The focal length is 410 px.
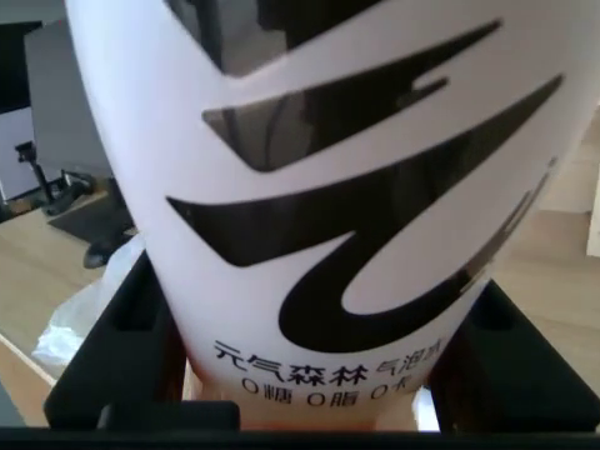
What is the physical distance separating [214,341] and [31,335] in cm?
49.8

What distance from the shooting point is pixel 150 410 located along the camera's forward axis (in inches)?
2.43

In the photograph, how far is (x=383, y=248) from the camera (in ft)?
0.179

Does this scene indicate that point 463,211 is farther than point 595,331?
No

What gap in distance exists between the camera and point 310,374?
0.231 feet

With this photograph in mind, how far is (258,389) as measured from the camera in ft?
0.248

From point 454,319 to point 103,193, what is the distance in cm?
94.9

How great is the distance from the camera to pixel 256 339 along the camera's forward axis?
66 mm

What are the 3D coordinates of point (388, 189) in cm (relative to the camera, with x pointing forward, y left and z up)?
(4.9, -1.0, 0.4)

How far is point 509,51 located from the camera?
4.2 centimetres

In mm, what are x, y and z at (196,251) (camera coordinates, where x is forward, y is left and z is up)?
(58, 15, -4)

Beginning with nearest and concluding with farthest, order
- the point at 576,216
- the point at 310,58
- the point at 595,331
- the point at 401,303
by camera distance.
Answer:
the point at 310,58 → the point at 401,303 → the point at 595,331 → the point at 576,216

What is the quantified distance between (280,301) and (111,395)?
3.4 cm

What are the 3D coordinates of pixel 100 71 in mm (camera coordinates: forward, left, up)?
(48, 24, 19)

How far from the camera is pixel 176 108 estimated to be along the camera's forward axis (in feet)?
0.148

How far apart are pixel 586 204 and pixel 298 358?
491 mm

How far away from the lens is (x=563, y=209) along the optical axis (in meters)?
0.467

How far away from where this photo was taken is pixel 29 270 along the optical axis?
60.9cm

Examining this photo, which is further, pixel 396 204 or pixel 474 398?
pixel 474 398

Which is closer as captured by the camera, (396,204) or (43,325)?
(396,204)

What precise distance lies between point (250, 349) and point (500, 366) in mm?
44

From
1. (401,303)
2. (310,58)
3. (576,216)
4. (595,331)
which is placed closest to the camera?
(310,58)

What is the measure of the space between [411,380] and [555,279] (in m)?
0.348
